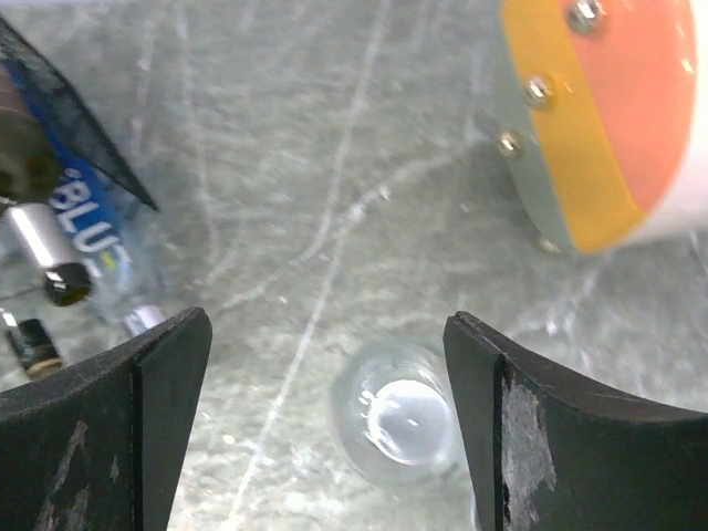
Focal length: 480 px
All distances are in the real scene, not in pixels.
What distance separates point x=291, y=200 from point x=667, y=39?
=> 32.6 centimeters.
How far away does point x=446, y=64 sit from the point where this was shot?
=> 50.0 centimeters.
Which is farther from the spot the photo was taken from, point x=347, y=116 or point x=667, y=39?
=> Point x=347, y=116.
For the log: distance between point x=507, y=165 and point x=347, y=116?
=> 16.6 centimeters.
Quick one: point x=138, y=443 nearer the lens than point x=706, y=406? Answer yes or no.
=> Yes.
Under 87 centimeters from the camera, point x=507, y=165? Answer yes or no.
=> Yes.
